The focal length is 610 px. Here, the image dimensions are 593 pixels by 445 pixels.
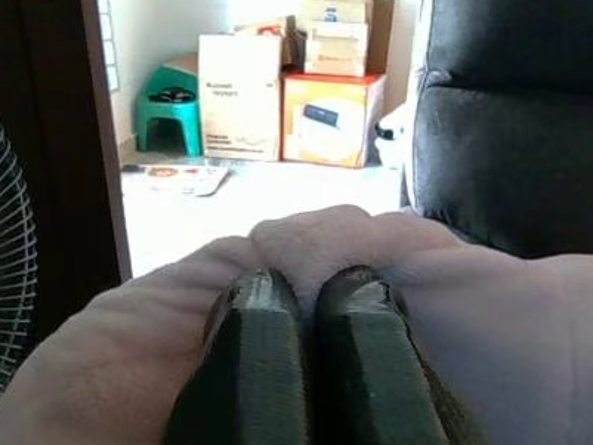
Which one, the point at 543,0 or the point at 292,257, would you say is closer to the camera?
the point at 292,257

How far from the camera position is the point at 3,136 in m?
0.389

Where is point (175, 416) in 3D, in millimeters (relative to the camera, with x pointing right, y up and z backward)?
(-13, -21, -62)

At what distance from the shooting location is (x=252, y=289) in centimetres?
8.6

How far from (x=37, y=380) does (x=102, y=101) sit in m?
0.881

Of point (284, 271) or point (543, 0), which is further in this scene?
point (543, 0)

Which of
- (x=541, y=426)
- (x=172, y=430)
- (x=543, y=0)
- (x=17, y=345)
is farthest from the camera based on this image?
(x=543, y=0)

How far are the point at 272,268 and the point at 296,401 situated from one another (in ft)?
0.123

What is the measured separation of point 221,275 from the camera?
106 mm

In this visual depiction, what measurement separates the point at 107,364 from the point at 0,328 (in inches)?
13.90

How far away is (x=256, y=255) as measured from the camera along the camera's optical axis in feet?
0.335

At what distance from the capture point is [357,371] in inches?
2.64

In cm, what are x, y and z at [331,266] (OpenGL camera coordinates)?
(0.6, -0.7, -9.9)

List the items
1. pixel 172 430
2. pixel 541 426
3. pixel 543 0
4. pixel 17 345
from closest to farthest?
pixel 172 430
pixel 541 426
pixel 17 345
pixel 543 0

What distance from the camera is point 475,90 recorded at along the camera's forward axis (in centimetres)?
81.1

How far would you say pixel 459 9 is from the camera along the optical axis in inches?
31.51

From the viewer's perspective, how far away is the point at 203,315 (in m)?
0.105

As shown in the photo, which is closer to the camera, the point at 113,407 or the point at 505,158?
the point at 113,407

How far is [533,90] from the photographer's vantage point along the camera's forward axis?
0.799m

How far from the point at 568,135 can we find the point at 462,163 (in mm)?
133

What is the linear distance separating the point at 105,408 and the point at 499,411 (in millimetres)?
63

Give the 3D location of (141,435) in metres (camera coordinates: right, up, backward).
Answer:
(-0.025, -0.034, -0.093)
